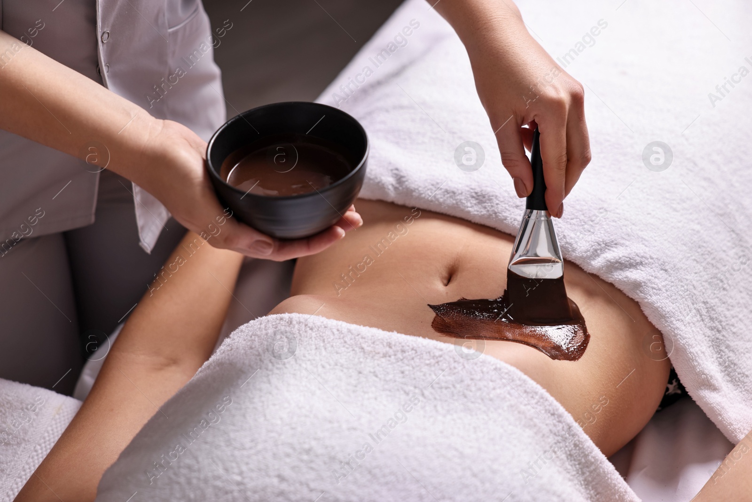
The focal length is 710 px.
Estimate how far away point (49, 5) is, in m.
0.576
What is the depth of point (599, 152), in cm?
68.4
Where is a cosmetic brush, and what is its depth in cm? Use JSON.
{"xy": [537, 257], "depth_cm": 59.0}
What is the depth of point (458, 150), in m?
0.696
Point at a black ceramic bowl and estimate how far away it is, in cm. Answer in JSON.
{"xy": [293, 205], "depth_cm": 45.6}
